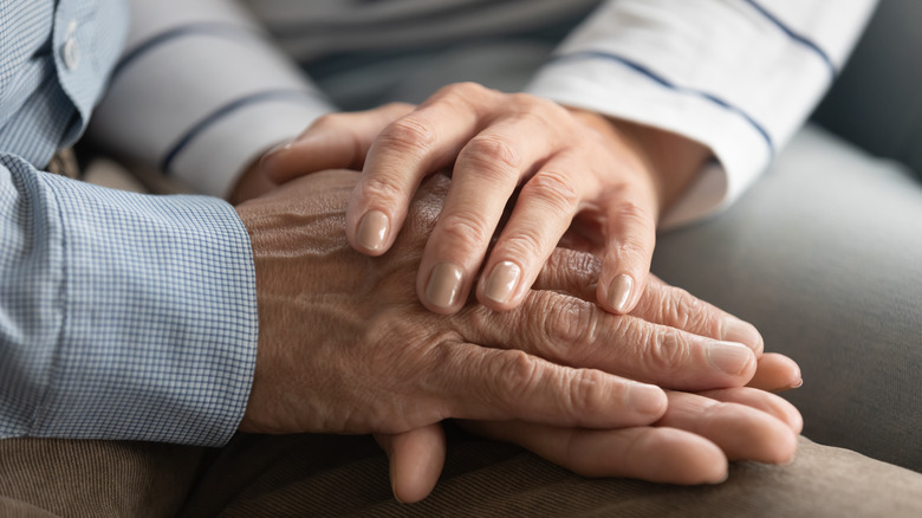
The shirt cuff at (150, 318) measures 0.090 m across.
Looking through the camera, the shirt cuff at (150, 318) is about 0.397 m away.
